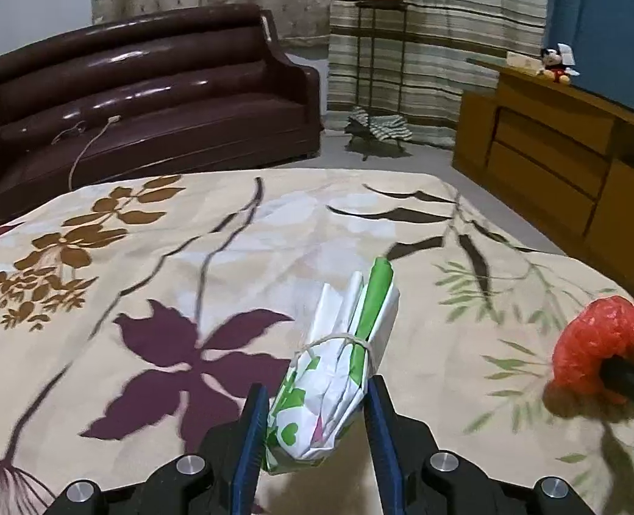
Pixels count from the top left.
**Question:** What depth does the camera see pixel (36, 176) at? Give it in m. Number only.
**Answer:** 1.24

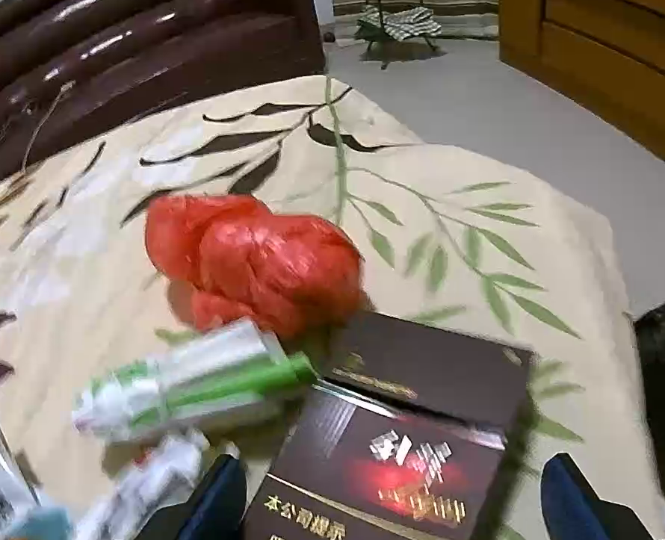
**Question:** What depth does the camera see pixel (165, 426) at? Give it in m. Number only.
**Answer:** 0.12

